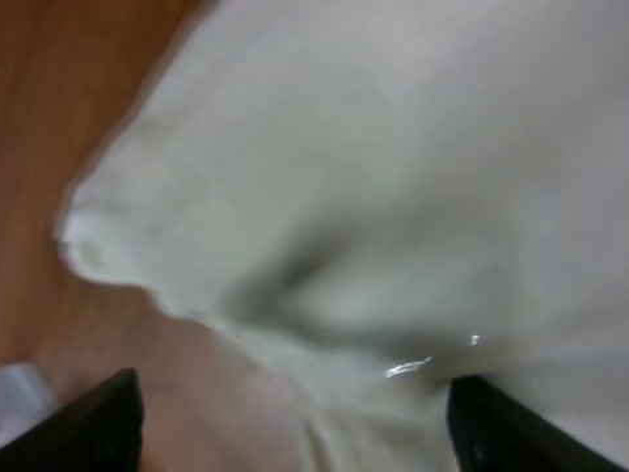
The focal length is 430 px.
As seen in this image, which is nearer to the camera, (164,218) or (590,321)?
(590,321)

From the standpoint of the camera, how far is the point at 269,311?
18.4 cm

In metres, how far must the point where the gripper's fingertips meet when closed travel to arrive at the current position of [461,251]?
0.076

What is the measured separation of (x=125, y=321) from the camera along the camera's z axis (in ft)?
0.764

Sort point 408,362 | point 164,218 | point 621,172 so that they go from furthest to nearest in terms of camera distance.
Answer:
1. point 164,218
2. point 408,362
3. point 621,172

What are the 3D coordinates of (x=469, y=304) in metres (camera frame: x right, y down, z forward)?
(0.052, 0.023, 0.143)

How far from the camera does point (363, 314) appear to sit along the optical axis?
0.162 m

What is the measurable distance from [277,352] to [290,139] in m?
0.090

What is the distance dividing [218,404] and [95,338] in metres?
0.097

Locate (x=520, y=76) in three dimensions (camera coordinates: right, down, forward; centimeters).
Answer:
(6.2, -4.8, 12.9)

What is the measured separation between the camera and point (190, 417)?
215mm

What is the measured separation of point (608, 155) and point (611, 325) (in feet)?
0.161

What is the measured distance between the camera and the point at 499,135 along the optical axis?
5.24 inches

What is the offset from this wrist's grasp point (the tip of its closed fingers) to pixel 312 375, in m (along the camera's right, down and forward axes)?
(0.001, 0.023, 0.082)

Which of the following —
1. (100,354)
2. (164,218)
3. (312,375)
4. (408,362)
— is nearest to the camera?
(408,362)

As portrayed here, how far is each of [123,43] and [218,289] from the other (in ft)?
0.434

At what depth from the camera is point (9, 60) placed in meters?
0.261

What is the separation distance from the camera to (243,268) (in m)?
0.188

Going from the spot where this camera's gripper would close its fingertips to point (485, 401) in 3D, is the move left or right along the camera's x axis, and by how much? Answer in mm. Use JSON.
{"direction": "right", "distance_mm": 34}

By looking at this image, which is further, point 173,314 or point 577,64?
point 173,314

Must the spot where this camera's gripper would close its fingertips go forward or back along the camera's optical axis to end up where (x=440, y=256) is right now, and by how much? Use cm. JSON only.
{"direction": "forward", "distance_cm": 5.1}

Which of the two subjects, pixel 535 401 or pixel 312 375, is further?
pixel 312 375

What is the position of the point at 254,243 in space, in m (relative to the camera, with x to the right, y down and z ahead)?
(-0.026, 0.003, 0.184)

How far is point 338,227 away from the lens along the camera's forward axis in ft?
0.537

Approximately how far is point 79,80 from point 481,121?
21.2 centimetres

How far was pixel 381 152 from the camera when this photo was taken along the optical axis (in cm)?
15.2

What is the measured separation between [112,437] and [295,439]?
4.82 inches
